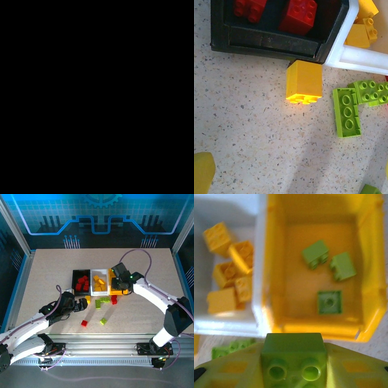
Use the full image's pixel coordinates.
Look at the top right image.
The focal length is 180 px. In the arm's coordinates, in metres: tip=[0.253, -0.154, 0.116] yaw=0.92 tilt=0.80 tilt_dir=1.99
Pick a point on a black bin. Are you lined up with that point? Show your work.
Black bin: at (266, 40)
Going straight down, the gripper lands at: (257, 148)
Gap right in the picture ≈ -0.005 m, after correcting for the viewing angle (in raw pixels, the point is right of the landing spot)
Gap up in the picture ≈ 0.104 m
Picture right, in the arm's axes = (cos(yaw), sin(yaw)) = (cos(0.92), sin(0.92)) = (0.606, 0.796)
Picture up, in the arm's axes = (-sin(yaw), cos(yaw)) = (-0.796, 0.606)
Move = gap right * picture right + gap up * picture up = -0.005 * (0.606, 0.796) + 0.104 * (-0.796, 0.606) = (-0.086, 0.059) m
Target = tip + move = (0.253, -0.154) + (-0.086, 0.059) = (0.167, -0.095) m
Length of the move = sqrt((-0.086)^2 + 0.059^2) = 0.104 m
Lined up (within 0.02 m)? 0.104 >= 0.02, so no
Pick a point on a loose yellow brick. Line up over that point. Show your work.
Loose yellow brick: at (304, 82)
Going straight down, the gripper lands at: (257, 148)
Gap right in the picture ≈ 0.039 m
Gap up in the picture ≈ 0.069 m
Picture right, in the arm's axes = (cos(yaw), sin(yaw)) = (cos(0.92), sin(0.92)) = (0.606, 0.796)
Picture up, in the arm's axes = (-sin(yaw), cos(yaw)) = (-0.796, 0.606)
Move = gap right * picture right + gap up * picture up = 0.039 * (0.606, 0.796) + 0.069 * (-0.796, 0.606) = (-0.031, 0.073) m
Target = tip + move = (0.253, -0.154) + (-0.031, 0.073) = (0.222, -0.081) m
Length of the move = sqrt((-0.031)^2 + 0.073^2) = 0.079 m
Already lined up (within 0.02 m)? 0.079 >= 0.02, so no
